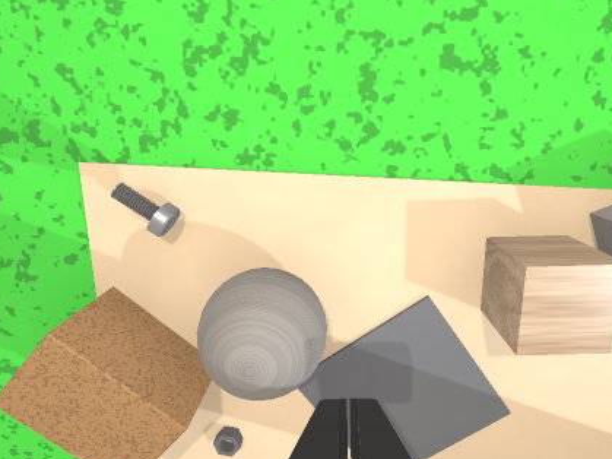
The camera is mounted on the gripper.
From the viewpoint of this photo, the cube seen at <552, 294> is 16.2 centimeters away.
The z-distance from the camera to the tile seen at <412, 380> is 23.2 centimeters.
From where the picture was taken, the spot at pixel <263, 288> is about 17.5 centimeters away.
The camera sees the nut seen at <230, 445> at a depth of 25.7 centimeters.
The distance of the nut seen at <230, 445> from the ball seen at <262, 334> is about 14.3 centimeters.
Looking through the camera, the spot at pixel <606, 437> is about 23.4 centimeters away.
